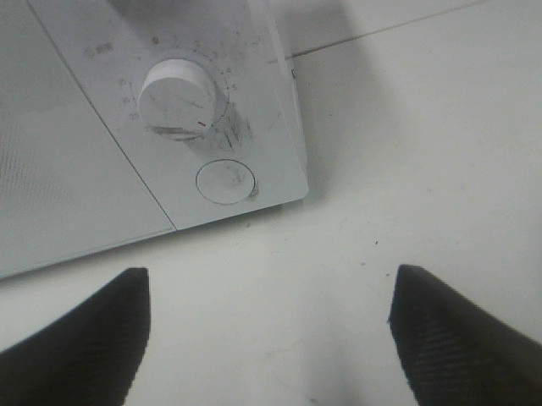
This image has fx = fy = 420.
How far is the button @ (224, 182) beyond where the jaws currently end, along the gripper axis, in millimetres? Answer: The button @ (224, 182) is 142 mm ahead.
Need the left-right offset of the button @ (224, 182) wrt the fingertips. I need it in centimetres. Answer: Close to 2.5 cm left.
